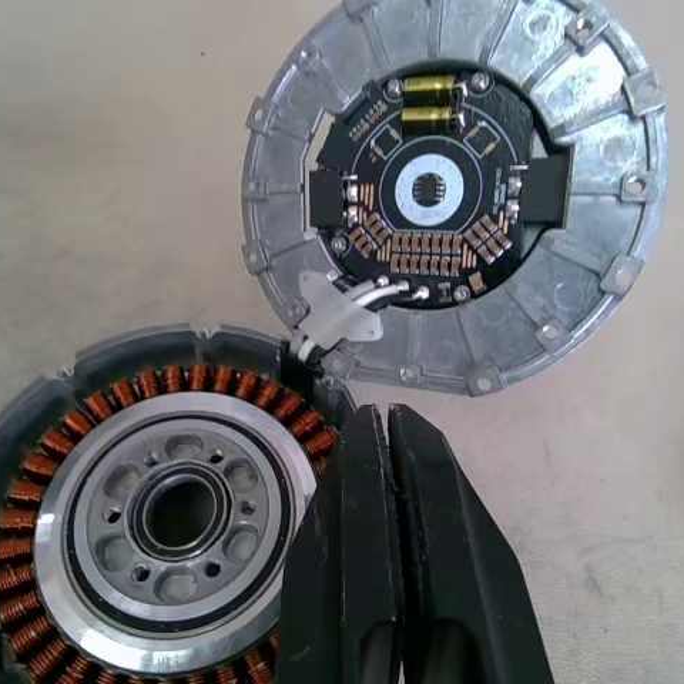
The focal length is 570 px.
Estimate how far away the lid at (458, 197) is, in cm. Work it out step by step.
True size ≈ 8.1 cm
Endpoints: (242, 197), (661, 197)
Apparent size = 661 − 242 = 419 px
Depth = focal length × true size / apparent size = 570 × 8.1 / 419 = 11.0 cm
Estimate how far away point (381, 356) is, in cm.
11.9
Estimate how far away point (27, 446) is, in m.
0.120
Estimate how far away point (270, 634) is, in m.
0.100
